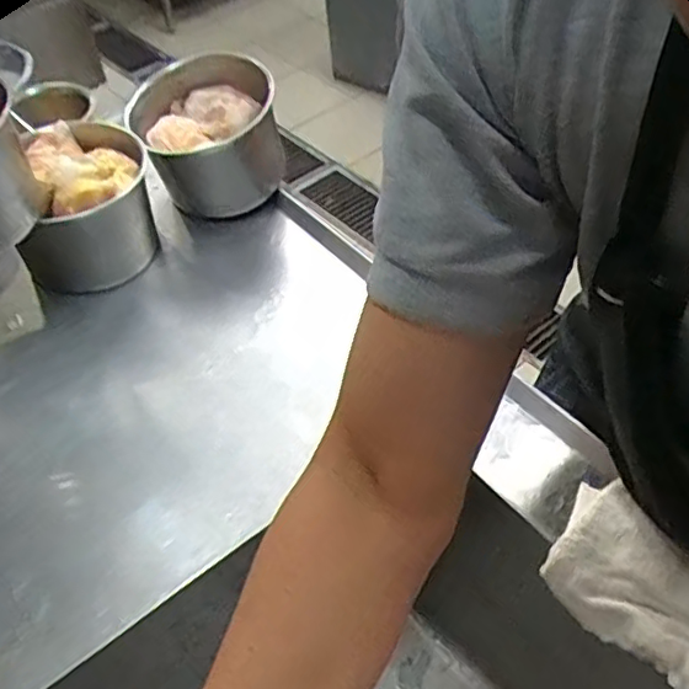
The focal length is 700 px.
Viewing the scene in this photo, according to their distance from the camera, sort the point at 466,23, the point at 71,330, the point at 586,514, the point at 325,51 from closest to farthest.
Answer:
the point at 466,23, the point at 586,514, the point at 71,330, the point at 325,51

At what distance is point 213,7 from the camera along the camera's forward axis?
8.261ft

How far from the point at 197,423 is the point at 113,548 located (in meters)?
0.118

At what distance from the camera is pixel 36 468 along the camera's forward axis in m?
0.556

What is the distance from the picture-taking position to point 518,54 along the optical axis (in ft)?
0.812

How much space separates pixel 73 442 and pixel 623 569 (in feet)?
1.404

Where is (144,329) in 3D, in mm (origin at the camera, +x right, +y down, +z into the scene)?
(-187, -14, 658)

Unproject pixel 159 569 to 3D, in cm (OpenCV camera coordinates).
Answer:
(-13.3, 16.2, 50.5)

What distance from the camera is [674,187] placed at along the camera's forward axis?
0.778 ft

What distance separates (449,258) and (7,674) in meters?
0.409

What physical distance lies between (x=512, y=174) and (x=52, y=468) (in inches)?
17.48

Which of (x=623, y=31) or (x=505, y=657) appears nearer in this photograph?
(x=623, y=31)

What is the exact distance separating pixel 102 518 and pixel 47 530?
1.62 inches

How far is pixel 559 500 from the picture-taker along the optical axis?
1.720ft

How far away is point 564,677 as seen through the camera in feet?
2.135

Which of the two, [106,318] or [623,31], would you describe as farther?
[106,318]

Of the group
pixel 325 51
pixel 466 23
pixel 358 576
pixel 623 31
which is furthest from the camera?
pixel 325 51

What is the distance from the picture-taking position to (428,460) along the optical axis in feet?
1.058

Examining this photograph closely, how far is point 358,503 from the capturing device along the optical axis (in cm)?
33.3

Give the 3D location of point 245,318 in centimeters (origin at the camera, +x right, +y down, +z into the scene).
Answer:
(-9.5, -2.5, 67.1)

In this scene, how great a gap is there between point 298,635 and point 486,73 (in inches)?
9.67

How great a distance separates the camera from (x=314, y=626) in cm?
31.3

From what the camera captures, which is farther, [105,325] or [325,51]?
[325,51]
